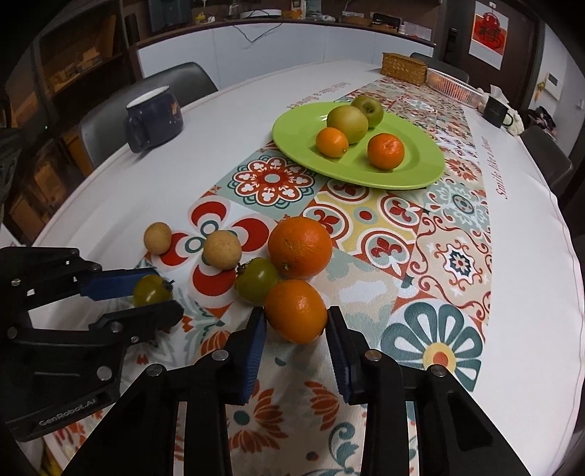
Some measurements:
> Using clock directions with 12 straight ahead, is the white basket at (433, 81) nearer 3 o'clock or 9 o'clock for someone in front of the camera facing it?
9 o'clock
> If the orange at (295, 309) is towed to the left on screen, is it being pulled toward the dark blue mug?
yes
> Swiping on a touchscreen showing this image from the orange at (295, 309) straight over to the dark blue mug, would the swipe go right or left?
left
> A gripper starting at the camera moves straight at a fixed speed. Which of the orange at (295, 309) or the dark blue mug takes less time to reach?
the orange
